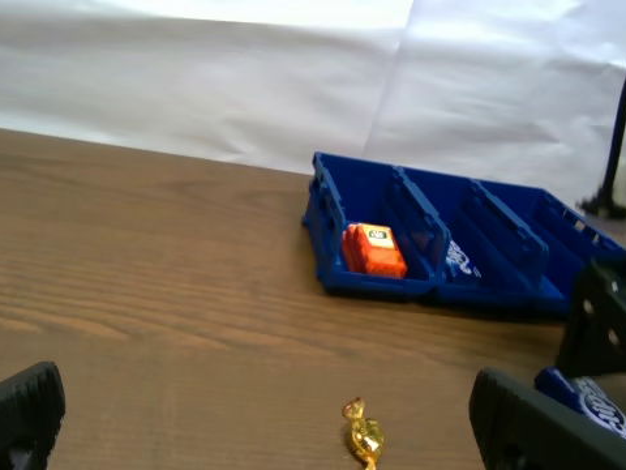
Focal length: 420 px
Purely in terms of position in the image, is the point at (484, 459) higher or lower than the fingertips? lower
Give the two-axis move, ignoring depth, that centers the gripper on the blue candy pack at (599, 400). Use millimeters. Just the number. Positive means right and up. [241, -172]
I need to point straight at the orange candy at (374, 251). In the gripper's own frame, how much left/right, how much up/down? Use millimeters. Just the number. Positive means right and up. [90, -114]
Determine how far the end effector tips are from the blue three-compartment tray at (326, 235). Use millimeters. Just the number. 324
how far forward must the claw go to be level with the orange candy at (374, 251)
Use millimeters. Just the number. 280
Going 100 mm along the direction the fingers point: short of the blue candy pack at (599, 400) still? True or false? true
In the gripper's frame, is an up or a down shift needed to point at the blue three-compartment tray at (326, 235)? down
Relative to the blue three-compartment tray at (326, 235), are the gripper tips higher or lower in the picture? lower
